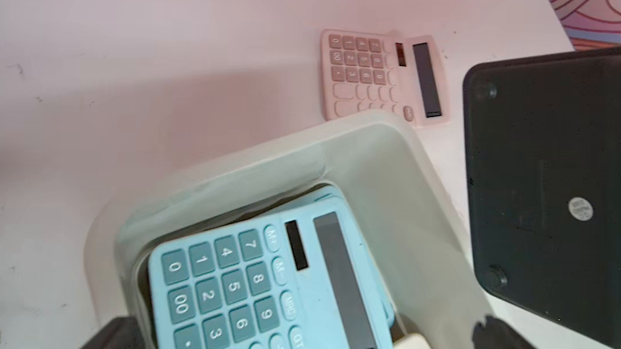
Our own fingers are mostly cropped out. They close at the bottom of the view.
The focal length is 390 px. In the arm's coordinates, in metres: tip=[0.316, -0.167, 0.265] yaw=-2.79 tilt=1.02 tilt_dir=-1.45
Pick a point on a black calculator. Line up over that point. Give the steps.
Black calculator: at (587, 200)
Spot straight below the gripper: (209, 348)
Offset right in the picture ≈ 0.119 m
Offset up in the picture ≈ 0.047 m
Picture right, in the arm's axes = (cos(yaw), sin(yaw)) = (cos(-2.79), sin(-2.79)) = (-0.939, -0.344)
Picture up, in the arm's axes = (-sin(yaw), cos(yaw)) = (0.344, -0.939)
Move = offset right · picture right + offset up · picture up = 0.119 · (-0.939, -0.344) + 0.047 · (0.344, -0.939) = (-0.096, -0.085) m
New position = tip + move = (0.316, -0.167) + (-0.096, -0.085) = (0.220, -0.252) m
Distance to move = √((-0.096)² + (-0.085)²) = 0.128 m
Already lined up (within 0.02 m)? 0.128 ≥ 0.02, so no
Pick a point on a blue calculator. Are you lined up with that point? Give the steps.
Blue calculator: at (258, 321)
Spot straight below the gripper: (209, 348)
Offset right in the picture ≈ 0.030 m
Offset up in the picture ≈ 0.014 m
Picture right, in the arm's axes = (cos(yaw), sin(yaw)) = (cos(-2.79), sin(-2.79)) = (-0.939, -0.344)
Picture up, in the arm's axes = (-sin(yaw), cos(yaw)) = (0.344, -0.939)
Move = offset right · picture right + offset up · picture up = 0.030 · (-0.939, -0.344) + 0.014 · (0.344, -0.939) = (-0.023, -0.023) m
New position = tip + move = (0.316, -0.167) + (-0.023, -0.023) = (0.293, -0.190) m
Distance to move = √((-0.023)² + (-0.023)²) = 0.033 m
Lined up (within 0.02 m)? 0.033 ≥ 0.02, so no
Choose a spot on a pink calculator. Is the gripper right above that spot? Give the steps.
Pink calculator: at (383, 77)
Spot straight below the gripper: (209, 348)
Offset right in the picture ≈ 0.185 m
Offset up in the picture ≈ 0.264 m
Picture right, in the arm's axes = (cos(yaw), sin(yaw)) = (cos(-2.79), sin(-2.79)) = (-0.939, -0.344)
Picture up, in the arm's axes = (-sin(yaw), cos(yaw)) = (0.344, -0.939)
Move = offset right · picture right + offset up · picture up = 0.185 · (-0.939, -0.344) + 0.264 · (0.344, -0.939) = (-0.083, -0.312) m
New position = tip + move = (0.316, -0.167) + (-0.083, -0.312) = (0.233, -0.479) m
Distance to move = √((-0.083)² + (-0.312)²) = 0.323 m
Lined up (within 0.02 m)? 0.323 ≥ 0.02, so no
